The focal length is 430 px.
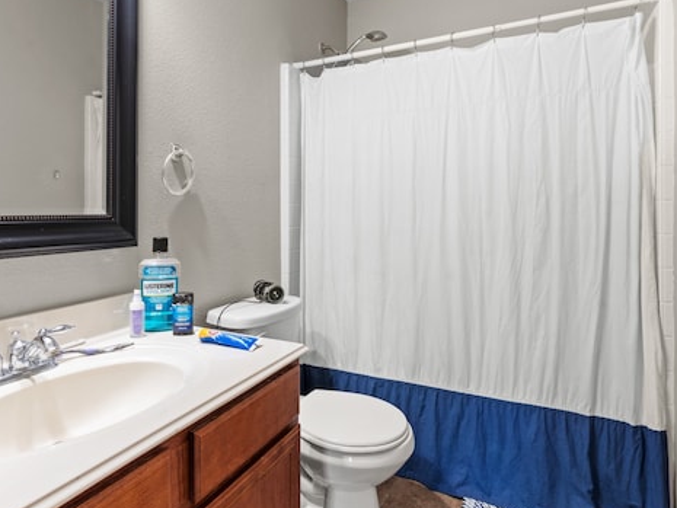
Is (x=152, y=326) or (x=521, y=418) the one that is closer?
(x=152, y=326)

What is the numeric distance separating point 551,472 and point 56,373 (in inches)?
67.5

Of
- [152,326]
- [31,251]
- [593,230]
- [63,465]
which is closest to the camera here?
[63,465]

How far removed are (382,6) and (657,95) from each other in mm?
1626

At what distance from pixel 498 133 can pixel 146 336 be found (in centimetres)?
145

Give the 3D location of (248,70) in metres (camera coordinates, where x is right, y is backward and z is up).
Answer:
(-0.37, -1.74, 0.76)

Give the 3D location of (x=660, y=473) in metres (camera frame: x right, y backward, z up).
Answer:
(1.09, -1.55, -0.74)

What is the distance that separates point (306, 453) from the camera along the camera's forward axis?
4.71 feet

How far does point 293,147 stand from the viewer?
6.67ft

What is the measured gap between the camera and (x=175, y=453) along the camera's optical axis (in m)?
0.75

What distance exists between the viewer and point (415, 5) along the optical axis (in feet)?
8.01

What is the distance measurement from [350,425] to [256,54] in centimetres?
150

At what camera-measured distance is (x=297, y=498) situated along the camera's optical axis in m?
1.14

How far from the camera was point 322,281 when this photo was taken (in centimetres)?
204

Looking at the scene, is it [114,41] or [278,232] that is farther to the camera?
[278,232]

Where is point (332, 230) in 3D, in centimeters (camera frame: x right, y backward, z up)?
(-3, -200, 11)

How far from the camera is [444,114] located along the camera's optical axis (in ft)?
5.84

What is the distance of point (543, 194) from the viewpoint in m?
1.65

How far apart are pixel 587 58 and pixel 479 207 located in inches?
25.4

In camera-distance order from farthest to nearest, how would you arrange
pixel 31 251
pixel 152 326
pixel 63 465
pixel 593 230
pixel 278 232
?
pixel 278 232, pixel 593 230, pixel 152 326, pixel 31 251, pixel 63 465

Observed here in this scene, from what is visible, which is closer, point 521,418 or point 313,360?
point 521,418

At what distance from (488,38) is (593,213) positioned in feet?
4.03

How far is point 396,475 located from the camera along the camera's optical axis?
1.92 m
